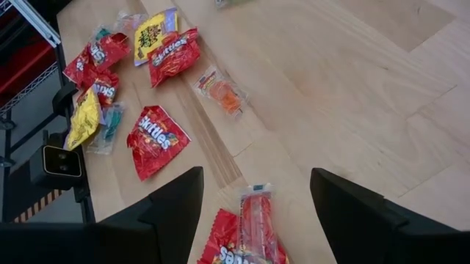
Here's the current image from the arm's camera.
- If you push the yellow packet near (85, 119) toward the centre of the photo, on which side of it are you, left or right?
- Left
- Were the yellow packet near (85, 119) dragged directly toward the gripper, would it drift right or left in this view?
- Right
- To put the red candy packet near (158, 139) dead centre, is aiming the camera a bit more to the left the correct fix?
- Yes
